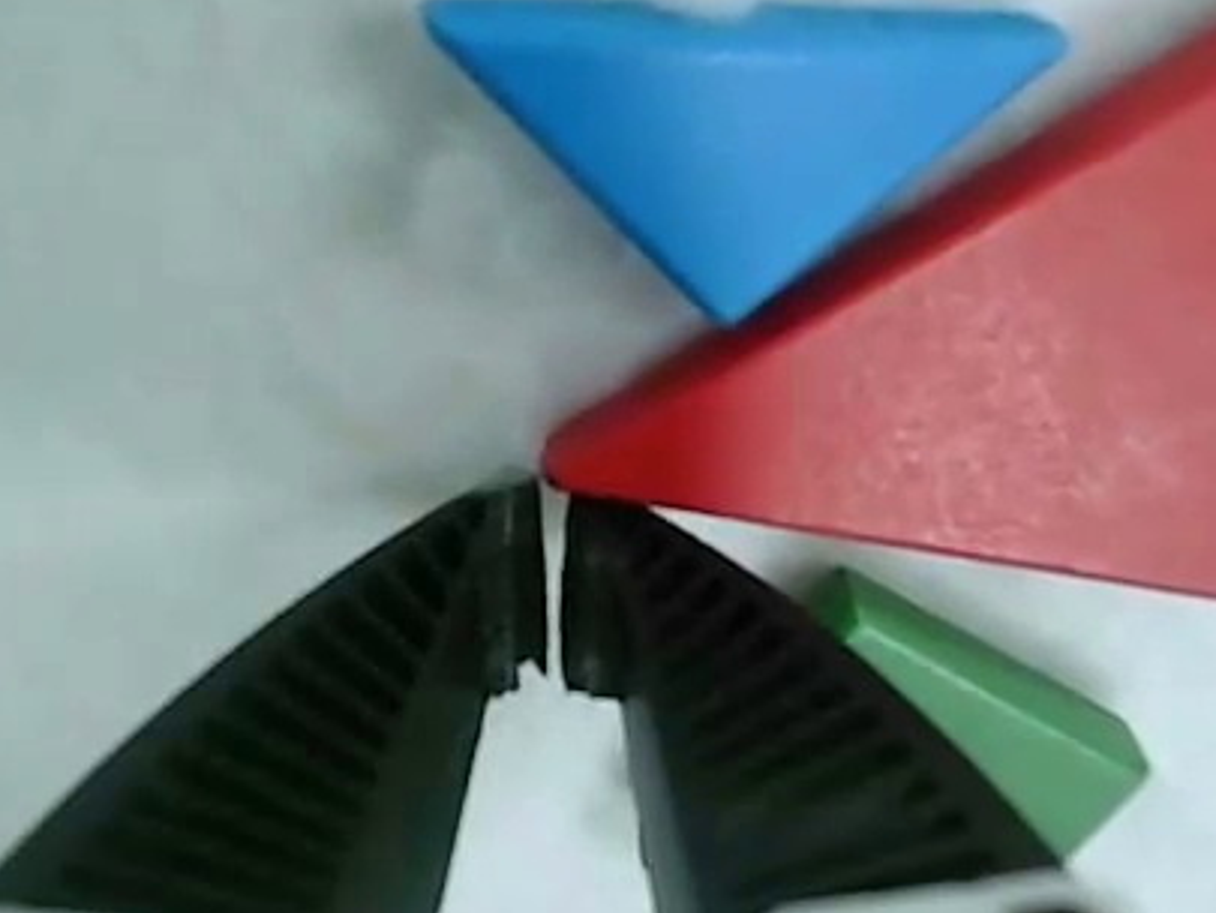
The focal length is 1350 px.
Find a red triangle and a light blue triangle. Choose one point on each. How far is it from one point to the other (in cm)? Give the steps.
Red triangle: at (1073, 373), depth ≈ 11.2 cm
Light blue triangle: at (746, 115), depth ≈ 10.2 cm
Offset in the image plane ≈ 3.4 cm
Depth offset = 11.2 - 10.2 = 1.0 cm
Total distance = √(offset in the image plane² + depth offset²) = √(3.4² + 1.0²) = 3.5 cm
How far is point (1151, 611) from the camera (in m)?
0.13
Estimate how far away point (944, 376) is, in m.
0.11
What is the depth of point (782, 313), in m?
0.11
